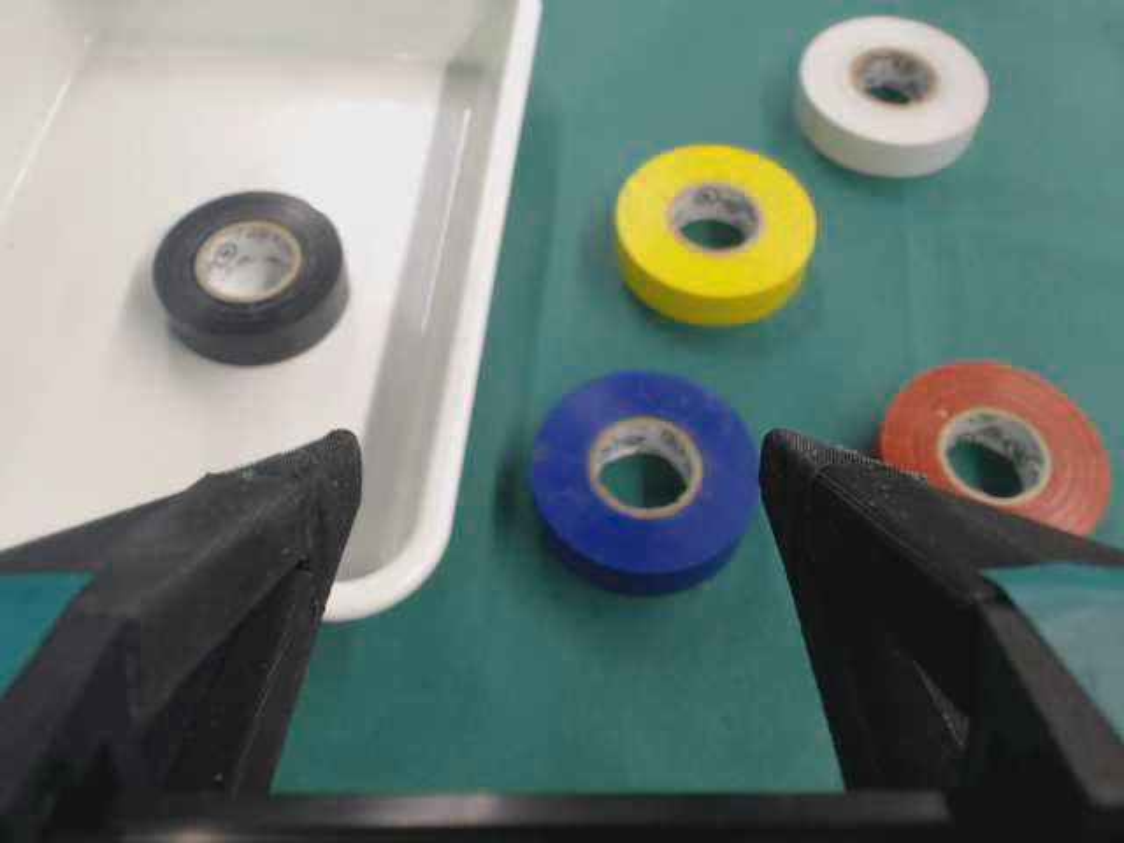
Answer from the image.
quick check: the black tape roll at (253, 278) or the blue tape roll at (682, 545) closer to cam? The blue tape roll.
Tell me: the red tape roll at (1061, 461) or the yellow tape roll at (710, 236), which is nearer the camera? The red tape roll.
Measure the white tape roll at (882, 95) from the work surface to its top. 1.9 cm.
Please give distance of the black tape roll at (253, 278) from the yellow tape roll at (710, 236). 17.5 cm.
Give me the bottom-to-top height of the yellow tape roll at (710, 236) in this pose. 1.9 cm.
